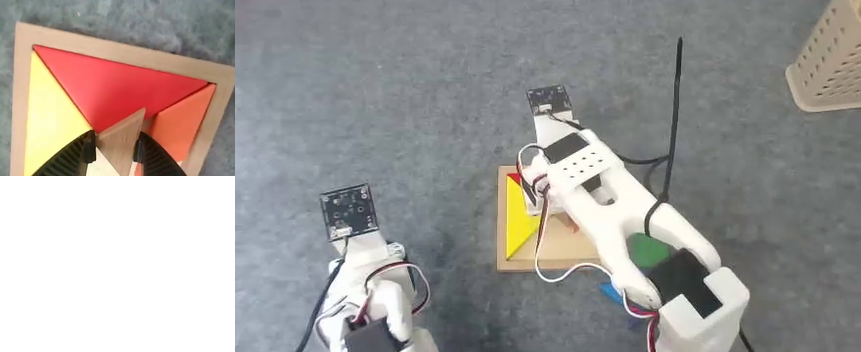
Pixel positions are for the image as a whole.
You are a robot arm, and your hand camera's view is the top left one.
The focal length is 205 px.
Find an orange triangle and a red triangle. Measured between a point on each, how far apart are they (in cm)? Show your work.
Orange triangle: pixel (179, 124), depth ≈ 12.4 cm
Red triangle: pixel (118, 87), depth ≈ 11.9 cm
Offset across the image ≈ 4.3 cm
Depth offset = 12.4 − 11.9 = 0.5 cm
Total distance = √(offset across the image² + depth offset²) = √(4.3² + 0.5²) = 4.3 cm
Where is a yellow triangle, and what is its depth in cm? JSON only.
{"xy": [50, 119], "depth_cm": 12.8}
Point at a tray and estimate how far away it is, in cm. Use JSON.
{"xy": [127, 50], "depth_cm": 11.2}
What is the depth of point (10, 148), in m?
0.150
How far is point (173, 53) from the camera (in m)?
0.119
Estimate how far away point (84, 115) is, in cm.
12.6
